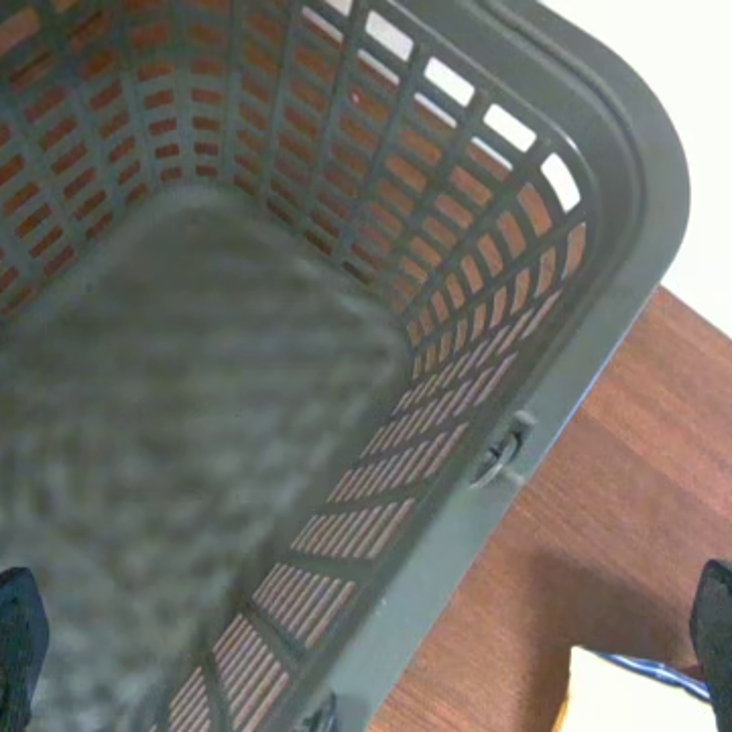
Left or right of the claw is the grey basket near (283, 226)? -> Confirmed: left.
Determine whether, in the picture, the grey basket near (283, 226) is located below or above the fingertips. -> In the picture, the grey basket near (283, 226) is above the fingertips.
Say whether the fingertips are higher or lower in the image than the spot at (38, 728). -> The fingertips are higher in the image.
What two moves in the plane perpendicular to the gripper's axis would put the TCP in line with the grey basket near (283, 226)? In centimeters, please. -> Shift 6.8 cm to the left and 5.1 cm down.
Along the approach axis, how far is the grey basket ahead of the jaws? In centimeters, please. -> The grey basket is 41.9 cm ahead.
